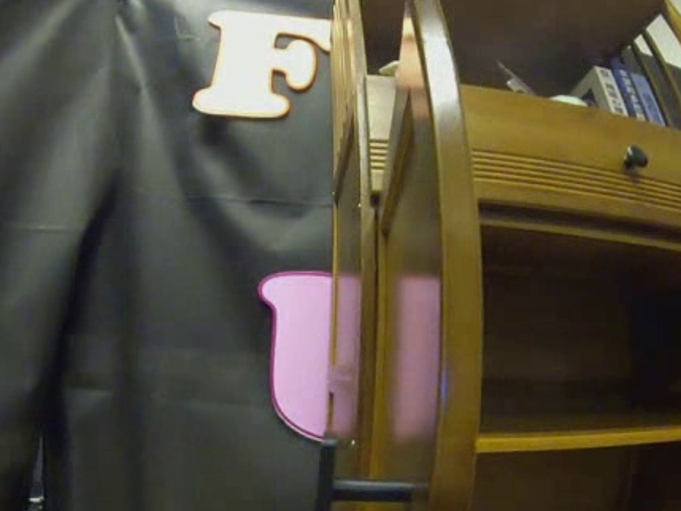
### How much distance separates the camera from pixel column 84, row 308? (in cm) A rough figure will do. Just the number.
64

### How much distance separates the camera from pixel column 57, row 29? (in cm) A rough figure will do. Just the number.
60

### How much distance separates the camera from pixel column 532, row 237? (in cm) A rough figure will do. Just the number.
45

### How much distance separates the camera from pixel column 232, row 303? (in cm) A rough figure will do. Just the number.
77

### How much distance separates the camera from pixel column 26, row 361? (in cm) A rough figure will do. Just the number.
45

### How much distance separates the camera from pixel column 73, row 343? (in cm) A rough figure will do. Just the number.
61

